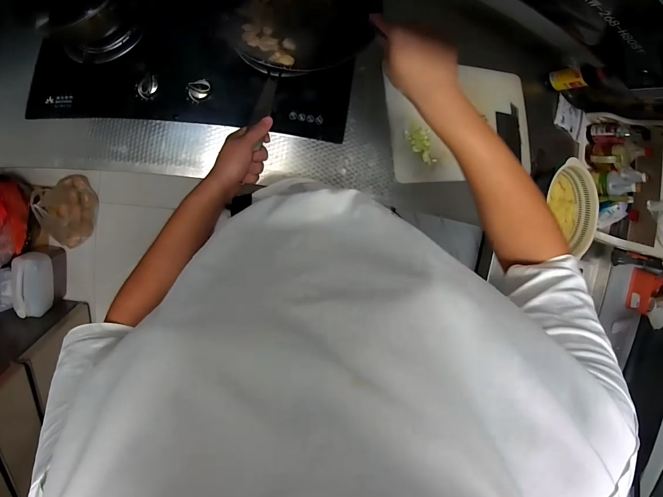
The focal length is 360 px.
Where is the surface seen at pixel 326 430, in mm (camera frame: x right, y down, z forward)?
(-1, 107, 193)

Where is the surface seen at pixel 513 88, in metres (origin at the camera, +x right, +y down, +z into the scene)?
(0.491, -0.430, 0.797)

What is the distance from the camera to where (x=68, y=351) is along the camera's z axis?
0.30 meters

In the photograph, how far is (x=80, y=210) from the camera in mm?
1193

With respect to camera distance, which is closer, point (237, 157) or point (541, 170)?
point (237, 157)

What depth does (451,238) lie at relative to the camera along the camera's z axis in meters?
1.15

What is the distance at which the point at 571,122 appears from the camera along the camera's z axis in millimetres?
857

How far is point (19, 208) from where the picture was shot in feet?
3.10

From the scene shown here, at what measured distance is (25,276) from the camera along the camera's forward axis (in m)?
0.95

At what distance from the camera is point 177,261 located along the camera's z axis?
41.5cm

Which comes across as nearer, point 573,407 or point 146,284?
point 573,407

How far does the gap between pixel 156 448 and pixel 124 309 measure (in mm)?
243

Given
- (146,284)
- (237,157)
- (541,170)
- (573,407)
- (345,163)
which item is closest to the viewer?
(573,407)

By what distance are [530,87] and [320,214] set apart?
0.82 metres

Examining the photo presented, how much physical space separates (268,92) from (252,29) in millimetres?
161

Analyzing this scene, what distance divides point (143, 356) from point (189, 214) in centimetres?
24.2

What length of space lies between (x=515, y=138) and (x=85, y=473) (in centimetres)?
102.8

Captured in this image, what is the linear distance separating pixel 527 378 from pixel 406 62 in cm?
33.9

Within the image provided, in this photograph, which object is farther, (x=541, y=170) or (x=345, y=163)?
(x=541, y=170)

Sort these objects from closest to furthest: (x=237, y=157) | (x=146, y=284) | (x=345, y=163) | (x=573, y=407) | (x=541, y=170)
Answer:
(x=573, y=407) < (x=146, y=284) < (x=237, y=157) < (x=345, y=163) < (x=541, y=170)

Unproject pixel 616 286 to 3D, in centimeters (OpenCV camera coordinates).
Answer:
(93.7, 9.8, 89.1)

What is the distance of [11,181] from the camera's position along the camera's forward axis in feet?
3.05

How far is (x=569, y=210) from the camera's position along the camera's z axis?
845 millimetres
